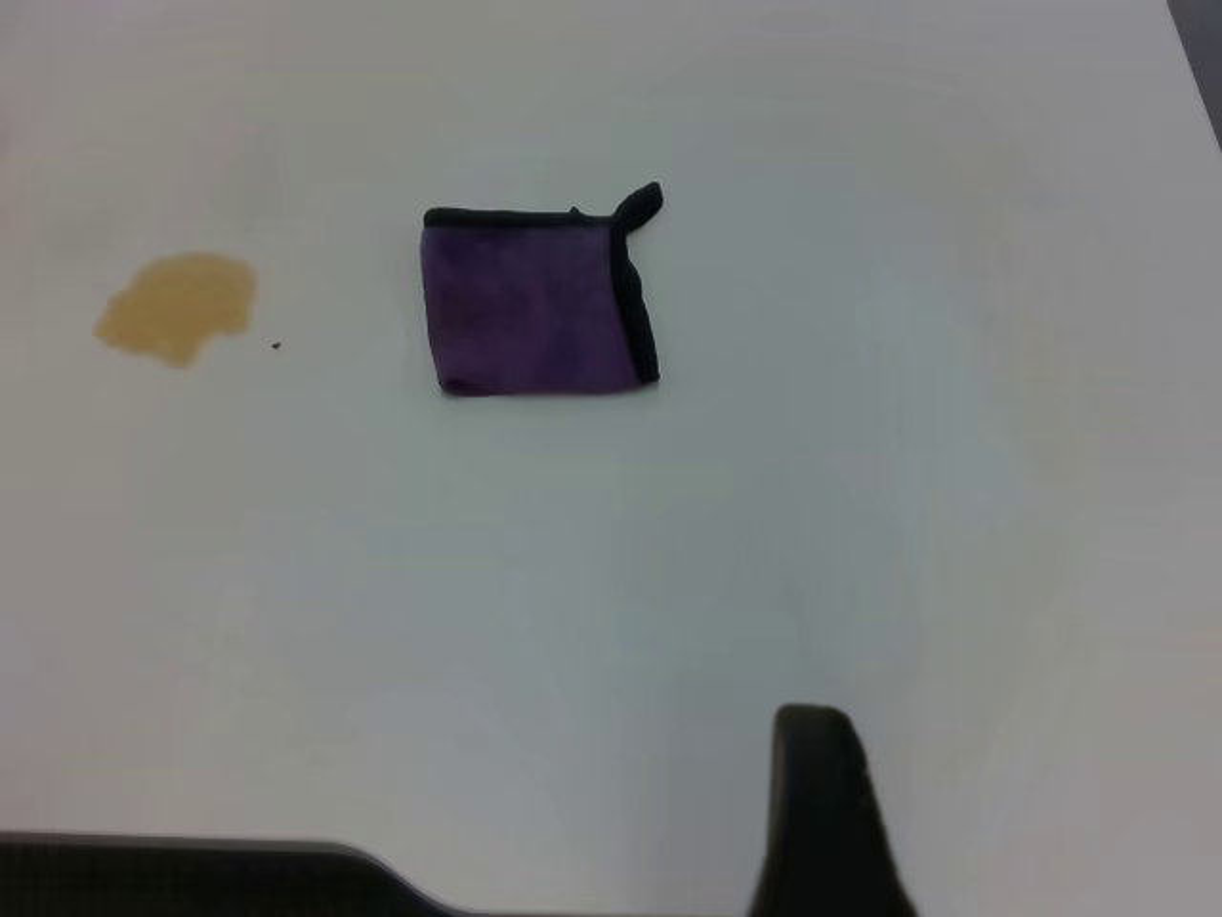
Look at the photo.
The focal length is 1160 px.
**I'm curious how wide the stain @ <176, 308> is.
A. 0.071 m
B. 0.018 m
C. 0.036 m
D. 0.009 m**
A. 0.071 m

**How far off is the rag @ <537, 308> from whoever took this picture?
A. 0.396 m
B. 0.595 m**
B. 0.595 m

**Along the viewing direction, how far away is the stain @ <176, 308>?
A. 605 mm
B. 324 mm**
A. 605 mm

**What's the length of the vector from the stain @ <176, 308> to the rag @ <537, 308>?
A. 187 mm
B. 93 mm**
A. 187 mm

